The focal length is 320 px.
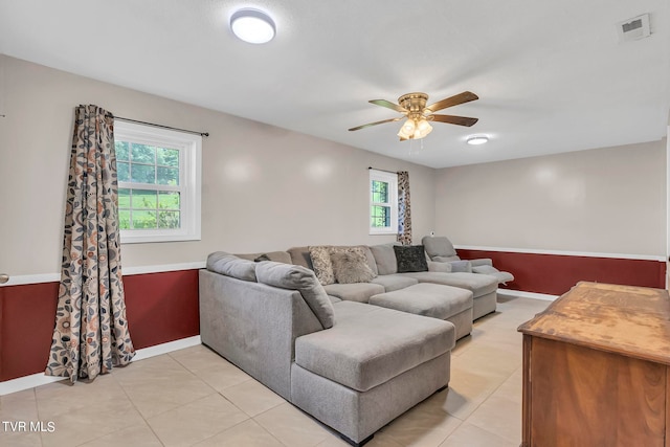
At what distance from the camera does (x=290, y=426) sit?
1.92 m

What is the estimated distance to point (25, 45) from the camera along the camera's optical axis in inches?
85.3

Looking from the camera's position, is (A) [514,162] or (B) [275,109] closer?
(B) [275,109]

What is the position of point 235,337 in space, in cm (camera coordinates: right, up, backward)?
(-83, -94, -267)

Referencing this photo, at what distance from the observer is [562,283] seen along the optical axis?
5.07m

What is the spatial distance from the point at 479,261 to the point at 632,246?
78.7 inches

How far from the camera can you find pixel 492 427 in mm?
1931

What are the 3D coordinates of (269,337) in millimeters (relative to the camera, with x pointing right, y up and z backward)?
(-461, -804, -2275)

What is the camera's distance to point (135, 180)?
3.04m

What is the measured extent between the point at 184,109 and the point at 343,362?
2.82 metres

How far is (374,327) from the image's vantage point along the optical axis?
7.20 feet

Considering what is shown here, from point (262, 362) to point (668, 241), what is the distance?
3659 millimetres

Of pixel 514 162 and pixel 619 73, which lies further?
pixel 514 162

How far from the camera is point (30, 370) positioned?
7.84 ft

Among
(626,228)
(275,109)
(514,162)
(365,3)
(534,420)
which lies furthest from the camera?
(514,162)

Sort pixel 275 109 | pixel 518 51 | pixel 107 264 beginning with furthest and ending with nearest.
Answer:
pixel 275 109
pixel 107 264
pixel 518 51

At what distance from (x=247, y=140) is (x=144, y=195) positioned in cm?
120

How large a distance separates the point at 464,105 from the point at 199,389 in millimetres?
3344

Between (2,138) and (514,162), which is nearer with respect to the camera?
(2,138)

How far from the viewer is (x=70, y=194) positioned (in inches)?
99.8

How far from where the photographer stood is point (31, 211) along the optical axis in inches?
94.7

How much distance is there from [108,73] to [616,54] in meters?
3.73

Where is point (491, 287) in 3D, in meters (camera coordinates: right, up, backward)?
(2.08, -0.85, -4.29)
